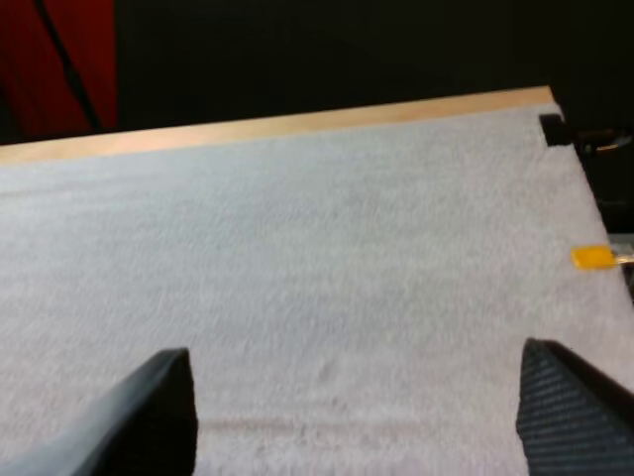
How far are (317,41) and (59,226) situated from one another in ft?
2.000

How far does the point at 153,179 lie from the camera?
76.9 centimetres

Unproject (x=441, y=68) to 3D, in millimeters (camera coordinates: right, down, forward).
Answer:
(214, -326, 1106)

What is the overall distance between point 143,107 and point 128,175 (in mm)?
652

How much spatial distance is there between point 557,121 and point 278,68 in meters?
0.613

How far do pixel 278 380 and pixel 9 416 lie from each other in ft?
0.764

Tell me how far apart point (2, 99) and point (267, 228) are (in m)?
1.080

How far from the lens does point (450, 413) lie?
0.451 m

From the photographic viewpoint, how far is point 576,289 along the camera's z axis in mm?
523

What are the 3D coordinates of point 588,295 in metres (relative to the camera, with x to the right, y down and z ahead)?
(0.225, 0.040, 0.516)

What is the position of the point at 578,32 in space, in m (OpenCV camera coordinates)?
(0.426, -0.361, 1.021)

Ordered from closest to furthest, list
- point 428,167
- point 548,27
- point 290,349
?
point 290,349 < point 428,167 < point 548,27

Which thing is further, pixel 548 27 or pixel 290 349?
pixel 548 27

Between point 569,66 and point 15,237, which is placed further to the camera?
point 569,66

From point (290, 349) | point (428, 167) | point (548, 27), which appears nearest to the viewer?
point (290, 349)

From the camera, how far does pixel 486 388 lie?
462 millimetres

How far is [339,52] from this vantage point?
1.121 meters

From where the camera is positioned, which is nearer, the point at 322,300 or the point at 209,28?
the point at 322,300

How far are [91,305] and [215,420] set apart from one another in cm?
20.8

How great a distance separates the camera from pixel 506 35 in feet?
3.429

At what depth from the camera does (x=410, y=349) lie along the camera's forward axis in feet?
1.641

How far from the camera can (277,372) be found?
0.504 m

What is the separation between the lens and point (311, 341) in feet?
1.716
